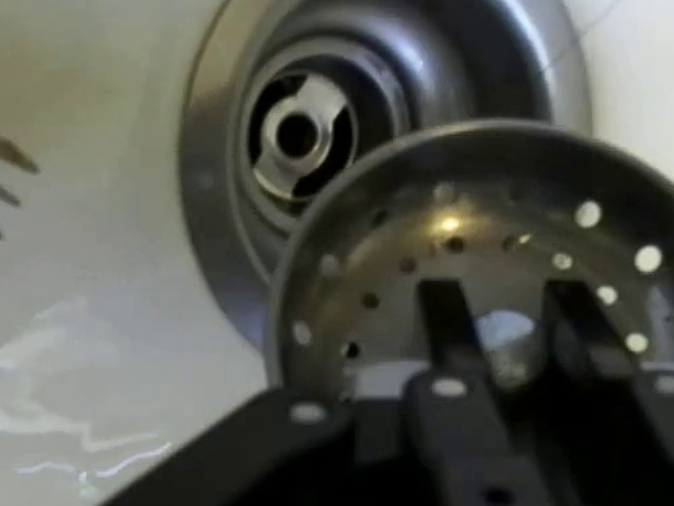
What distance separates the surface at <236, 454> from the camera?
1) 11 centimetres
2) 29 centimetres
3) 18 centimetres
4) 48 centimetres

1

I'd like the distance from the camera to the surface at <144, 211>.
1) 43 centimetres
2) 4 centimetres
3) 9 centimetres
4) 20 centimetres

4

depth of the surface at <316, 186>
1) 23 centimetres
2) 16 centimetres
3) 33 centimetres

1

Give me the range from the camera to the surface at <346, 353>.
1) 27 centimetres
2) 18 centimetres

2

Which is closer to the camera if you compare the surface at <659, 144> and the surface at <264, 97>?
1) the surface at <659, 144>
2) the surface at <264, 97>

2

